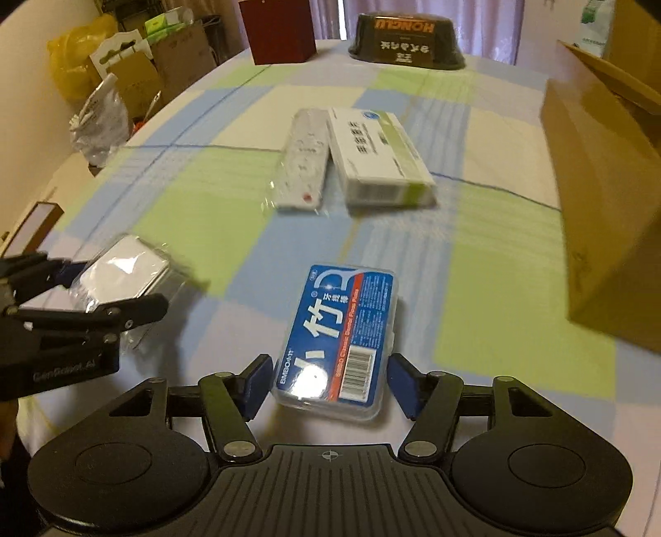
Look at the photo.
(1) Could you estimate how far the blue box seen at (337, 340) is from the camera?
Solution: Roughly 13.0 centimetres
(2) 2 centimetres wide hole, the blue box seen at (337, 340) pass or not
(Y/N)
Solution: N
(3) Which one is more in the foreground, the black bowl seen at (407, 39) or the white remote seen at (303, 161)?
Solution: The white remote
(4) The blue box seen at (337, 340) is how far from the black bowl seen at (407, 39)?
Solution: Roughly 50.4 centimetres
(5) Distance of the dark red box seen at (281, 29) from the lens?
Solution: Roughly 39.2 centimetres
